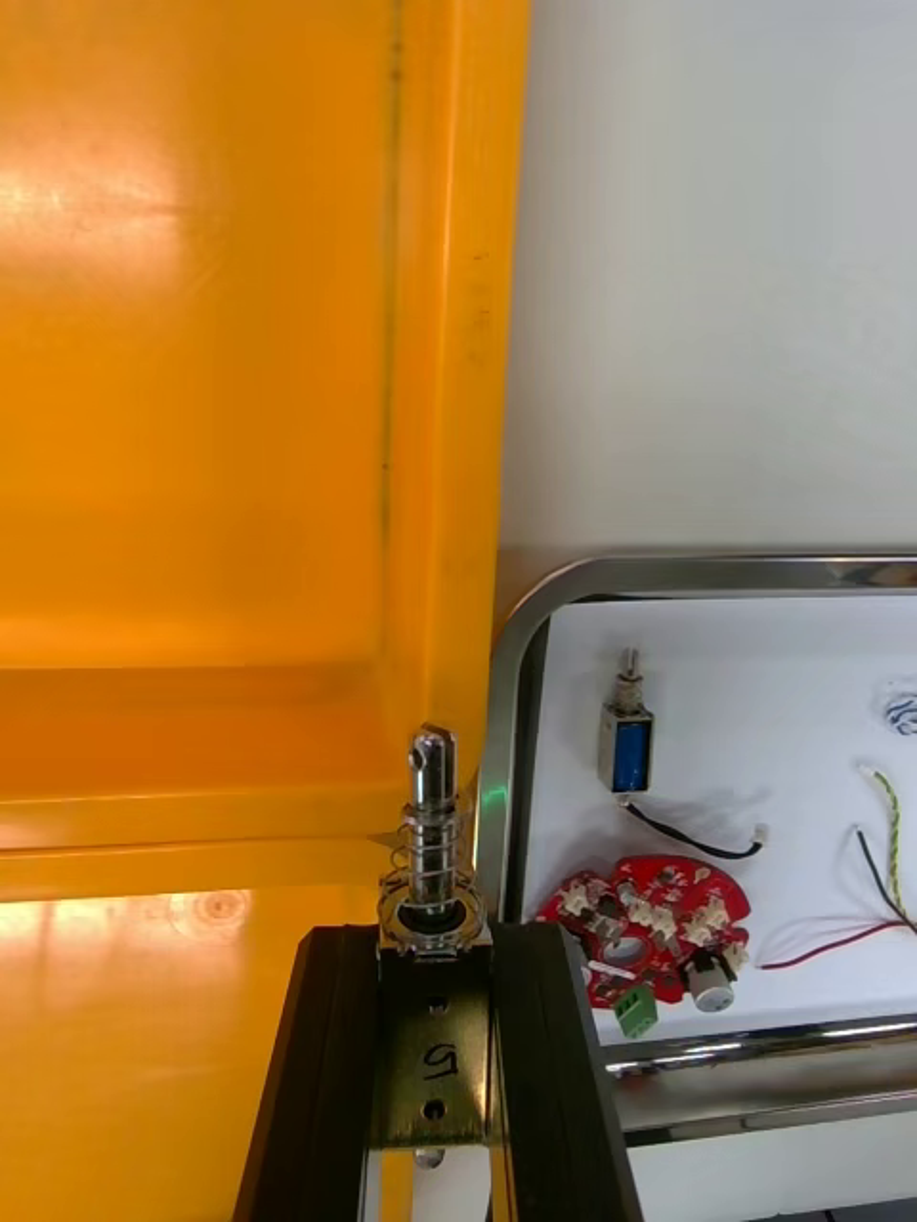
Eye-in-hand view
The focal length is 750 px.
Q1. If the camera had to face away from the green connector, which way would it rotate, left or right? Answer in JSON.
A1. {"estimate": "left"}

Q2. In a vertically flipped version of this photo, is the yellow plastic bin at (253, 340) on the right or left? Answer in JSON.
A2. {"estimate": "left"}

Q3. Would a gripper entering from the left border of the photo reach the green connector sooner than one entering from the right border? Answer in JSON.
A3. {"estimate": "no"}

